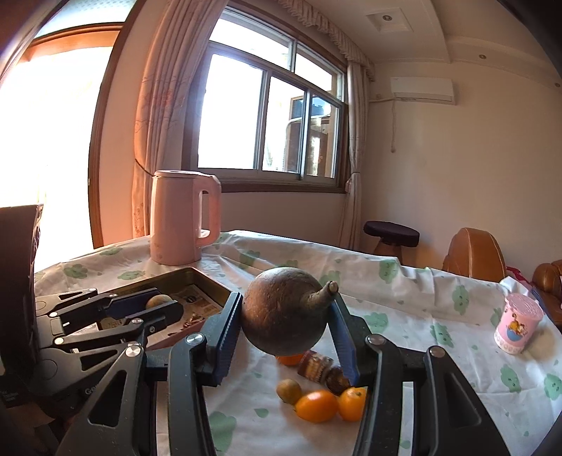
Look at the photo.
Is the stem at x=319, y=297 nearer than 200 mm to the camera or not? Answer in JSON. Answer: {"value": true}
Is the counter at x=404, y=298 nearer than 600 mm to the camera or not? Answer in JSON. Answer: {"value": true}
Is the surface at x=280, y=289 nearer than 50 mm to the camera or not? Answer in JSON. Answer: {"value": false}
